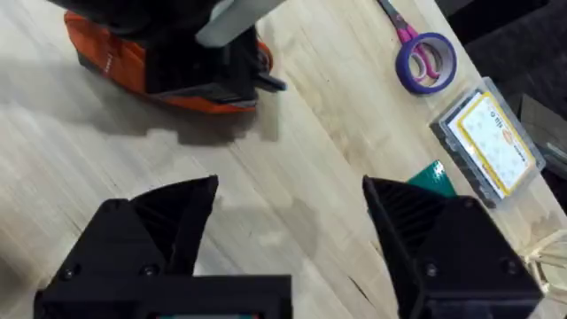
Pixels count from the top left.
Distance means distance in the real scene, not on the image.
The vector from pixel (71, 238) to pixel (70, 139) has a length of one hundred twenty millimetres.
Pixel (71, 238) is at a depth of three hundred eighty-seven millimetres.
Of pixel (288, 137) and pixel (134, 149), the more distant from the viewpoint is pixel (288, 137).
The camera sees pixel (370, 22) at a depth of five hundred thirty-three millimetres.
